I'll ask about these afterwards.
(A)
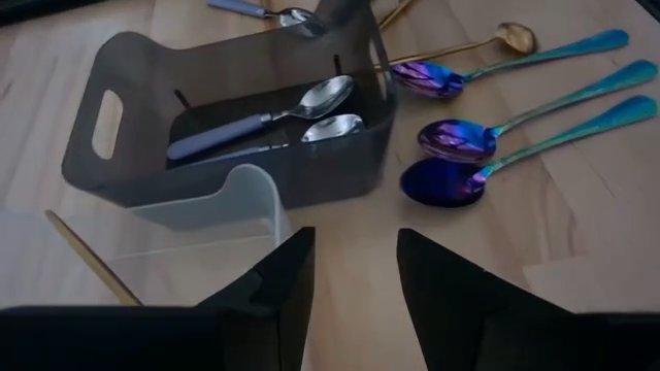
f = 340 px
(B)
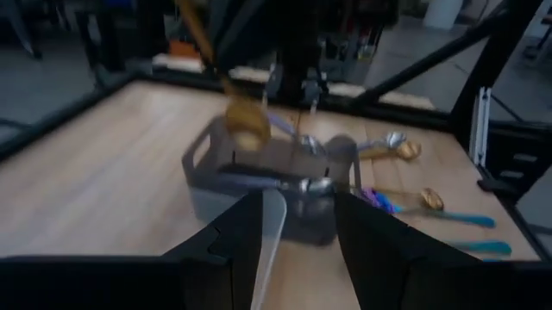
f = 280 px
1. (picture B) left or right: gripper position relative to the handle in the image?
left
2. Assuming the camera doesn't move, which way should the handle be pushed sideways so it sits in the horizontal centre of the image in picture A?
left
